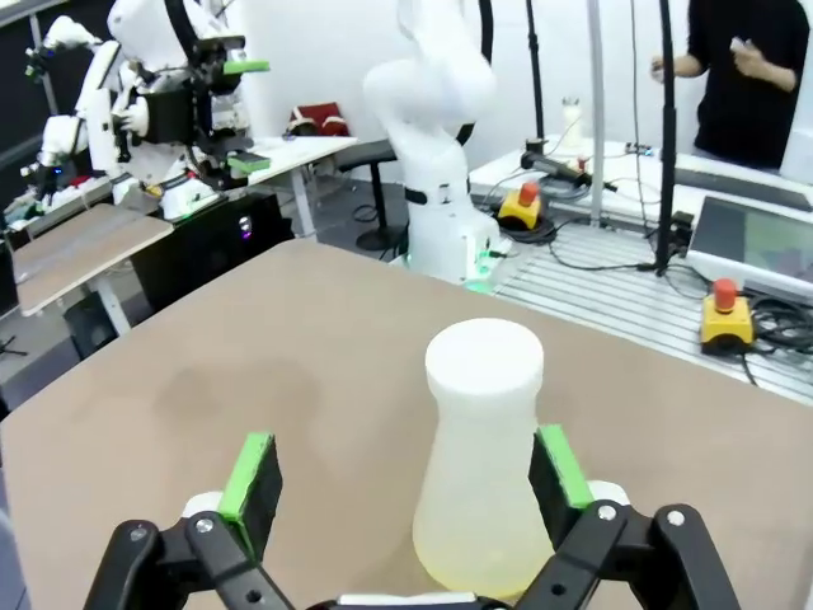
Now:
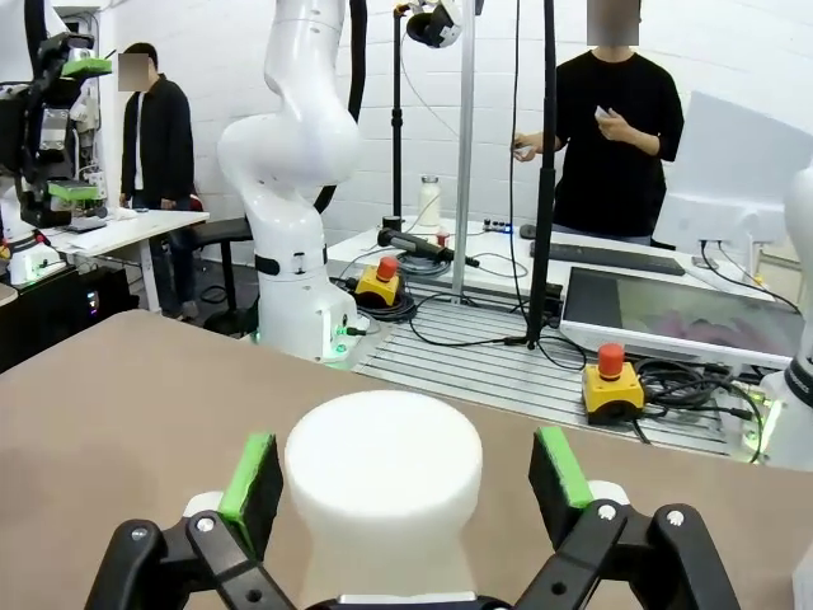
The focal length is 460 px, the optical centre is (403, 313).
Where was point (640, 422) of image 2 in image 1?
[748, 357]
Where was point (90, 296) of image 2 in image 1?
[243, 221]
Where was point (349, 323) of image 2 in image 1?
[492, 246]
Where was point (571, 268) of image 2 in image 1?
[704, 197]
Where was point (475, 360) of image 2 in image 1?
[608, 284]
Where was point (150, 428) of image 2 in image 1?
[317, 342]
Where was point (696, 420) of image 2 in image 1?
[801, 362]
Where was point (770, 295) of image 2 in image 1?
out of view
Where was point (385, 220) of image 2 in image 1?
[528, 143]
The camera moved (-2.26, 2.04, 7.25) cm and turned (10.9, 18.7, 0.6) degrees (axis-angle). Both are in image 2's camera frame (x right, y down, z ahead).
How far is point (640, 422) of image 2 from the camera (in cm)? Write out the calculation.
Same point in image 1: (748, 357)
Lens distortion: too large to triangulate
Depth ~ 59.4 cm
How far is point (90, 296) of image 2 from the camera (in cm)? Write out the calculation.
Same point in image 1: (243, 221)
Lens distortion: too large to triangulate
Depth ~ 202.9 cm
